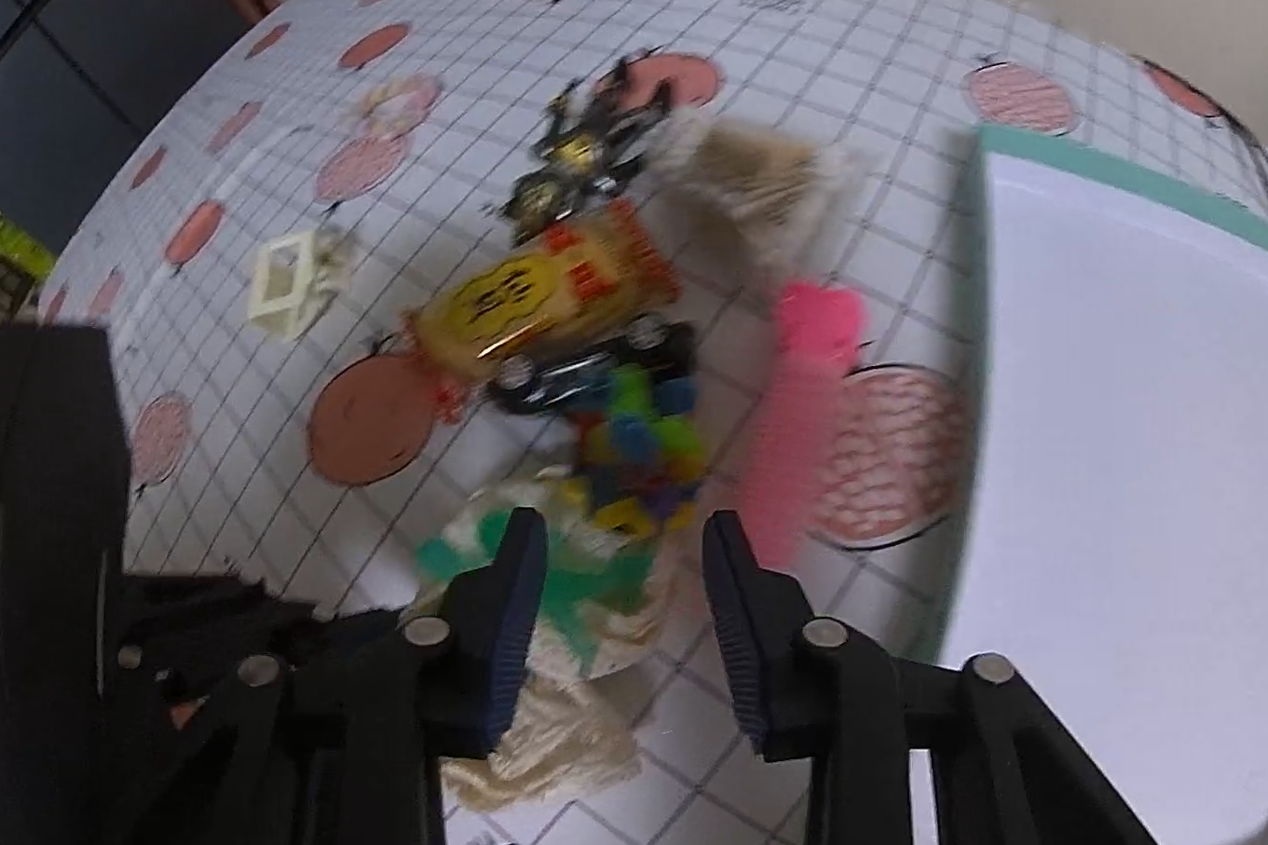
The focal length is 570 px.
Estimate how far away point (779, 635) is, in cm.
7.8
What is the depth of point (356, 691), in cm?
6.4
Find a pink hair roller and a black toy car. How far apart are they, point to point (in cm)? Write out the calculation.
Pink hair roller: pixel (817, 320), depth: about 16.5 cm
Black toy car: pixel (532, 384), depth: about 17.6 cm
Difference across the image: about 8.9 cm
Depth difference = 17.6 - 16.5 = 1.1 cm
Distance = sqrt(difference across the image^2 + depth difference^2) = sqrt(8.9^2 + 1.1^2) = 9.0 cm
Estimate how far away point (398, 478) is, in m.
0.21
